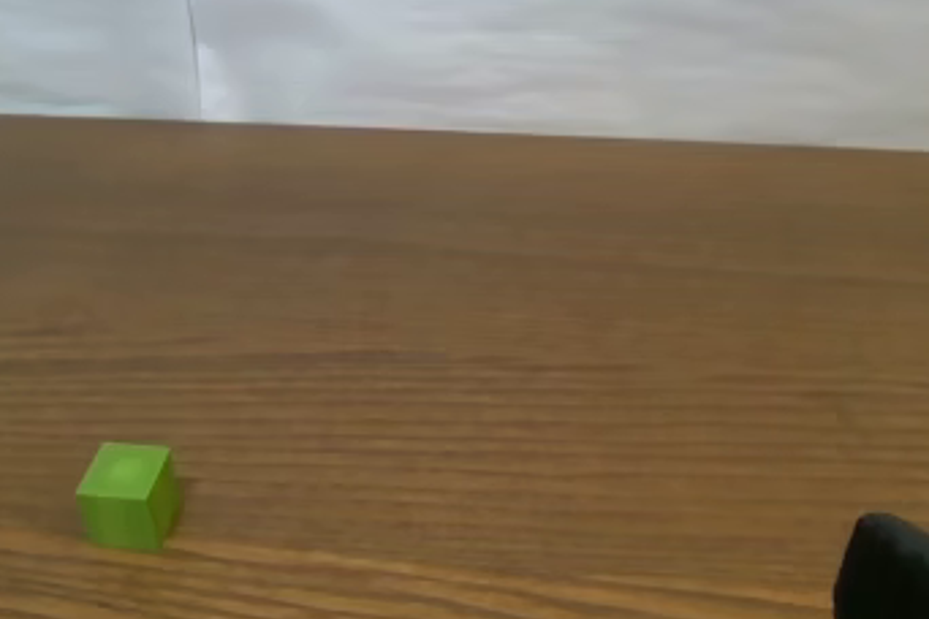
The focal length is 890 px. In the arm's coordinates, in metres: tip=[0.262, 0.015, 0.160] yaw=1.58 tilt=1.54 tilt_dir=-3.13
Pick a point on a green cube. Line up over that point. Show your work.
Green cube: pixel (126, 492)
Going straight down, the gripper lands: below the image
Offset right in the image ≈ -0.098 m
Offset up in the image ≈ 0.155 m
Image right, in the arm's axes = (cos(yaw), sin(yaw)) = (cos(1.58), sin(1.58)) = (-0.009, 1.000)
Image up, in the arm's axes = (-sin(yaw), cos(yaw)) = (-1.000, -0.009)
Move = offset right × image right + offset up × image up = -0.098 × (-0.009, 1.000) + 0.155 × (-1.000, -0.009) = (-0.154, -0.099) m
Goal = tip + move = (0.262, 0.015) + (-0.154, -0.099) = (0.108, -0.084) m
Distance to move = √((-0.154)² + (-0.099)²) = 0.183 m
Lined up before moving (within 0.02 m)? 0.183 ≥ 0.02, so no
